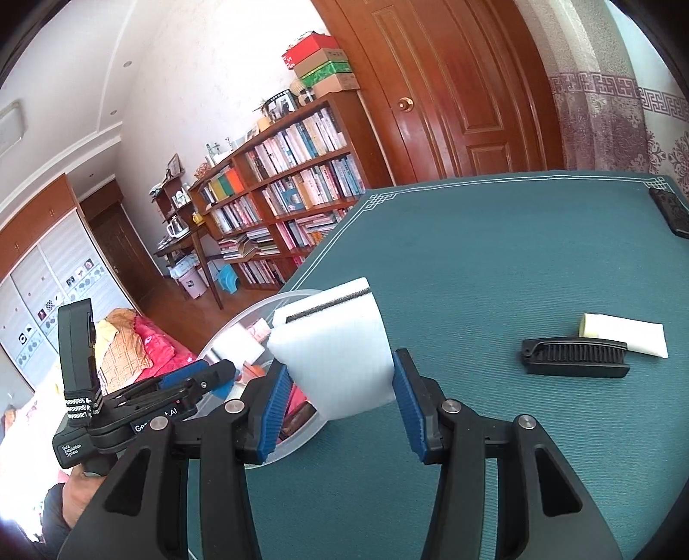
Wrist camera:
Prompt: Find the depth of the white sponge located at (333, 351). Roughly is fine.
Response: 0.1 meters

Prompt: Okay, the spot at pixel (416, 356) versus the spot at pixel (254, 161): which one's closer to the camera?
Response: the spot at pixel (416, 356)

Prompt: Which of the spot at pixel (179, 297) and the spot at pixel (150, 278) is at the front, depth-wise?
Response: the spot at pixel (179, 297)

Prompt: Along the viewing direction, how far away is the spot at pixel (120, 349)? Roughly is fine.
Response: 1.0 meters

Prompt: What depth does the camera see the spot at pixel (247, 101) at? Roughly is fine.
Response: 1.3 meters

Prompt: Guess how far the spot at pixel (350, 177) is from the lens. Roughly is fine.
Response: 1.2 meters

